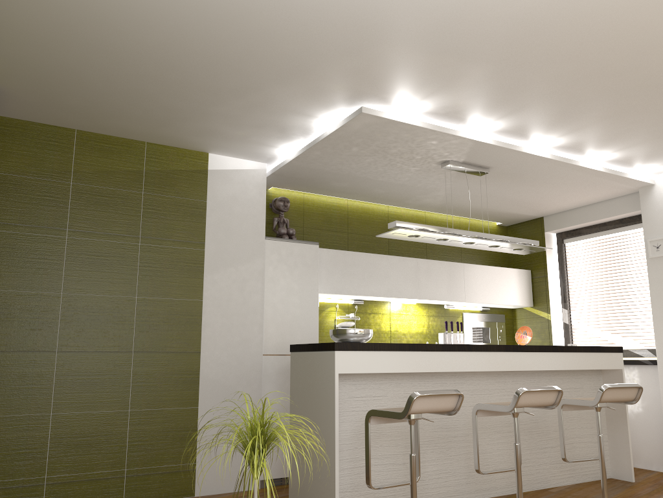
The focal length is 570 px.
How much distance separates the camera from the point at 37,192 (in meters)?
4.18

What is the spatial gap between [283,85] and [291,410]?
7.37 ft

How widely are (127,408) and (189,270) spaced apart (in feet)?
3.73

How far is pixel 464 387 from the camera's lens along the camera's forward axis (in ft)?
14.4

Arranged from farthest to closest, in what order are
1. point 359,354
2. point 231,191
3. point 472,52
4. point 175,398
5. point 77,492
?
1. point 231,191
2. point 175,398
3. point 77,492
4. point 359,354
5. point 472,52

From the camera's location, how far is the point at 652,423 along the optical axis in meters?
5.42

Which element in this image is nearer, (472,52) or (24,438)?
(472,52)

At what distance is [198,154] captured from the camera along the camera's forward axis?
4844mm

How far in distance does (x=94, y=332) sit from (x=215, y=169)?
5.37ft

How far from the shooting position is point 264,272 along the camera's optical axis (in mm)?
4970

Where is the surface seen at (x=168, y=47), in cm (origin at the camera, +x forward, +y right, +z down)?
(323, -92, -113)

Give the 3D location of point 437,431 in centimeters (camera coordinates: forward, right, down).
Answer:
(420, 77, 133)

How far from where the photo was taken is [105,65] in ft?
11.3

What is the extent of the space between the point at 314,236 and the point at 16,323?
280 centimetres

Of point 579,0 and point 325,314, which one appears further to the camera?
point 325,314

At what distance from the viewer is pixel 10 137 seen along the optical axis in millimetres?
4147

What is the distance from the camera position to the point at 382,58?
3.35 m

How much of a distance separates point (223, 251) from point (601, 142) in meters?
3.23

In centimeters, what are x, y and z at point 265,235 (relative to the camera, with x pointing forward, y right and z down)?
(503, -58, -12)

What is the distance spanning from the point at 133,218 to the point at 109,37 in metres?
1.67

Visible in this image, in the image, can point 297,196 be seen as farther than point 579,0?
Yes

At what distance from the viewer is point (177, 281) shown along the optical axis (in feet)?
15.0

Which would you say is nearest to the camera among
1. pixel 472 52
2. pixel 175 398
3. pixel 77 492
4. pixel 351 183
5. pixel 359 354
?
pixel 472 52
